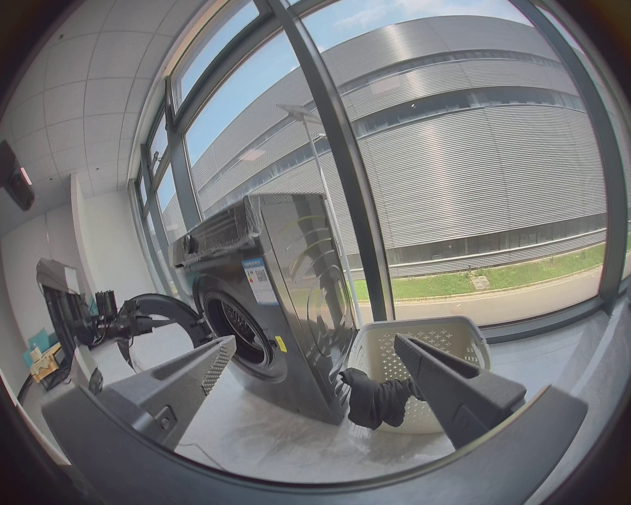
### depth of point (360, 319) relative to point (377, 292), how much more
13.6 cm

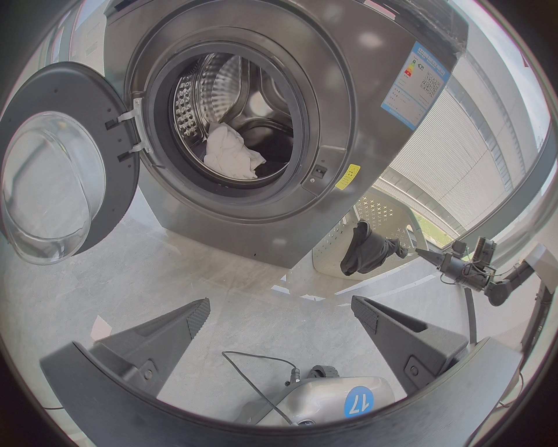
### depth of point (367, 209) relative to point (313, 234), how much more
21.1 cm

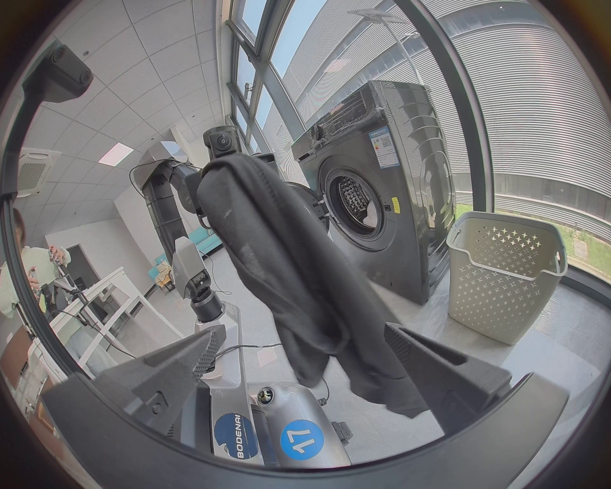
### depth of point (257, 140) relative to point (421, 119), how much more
262.3 cm

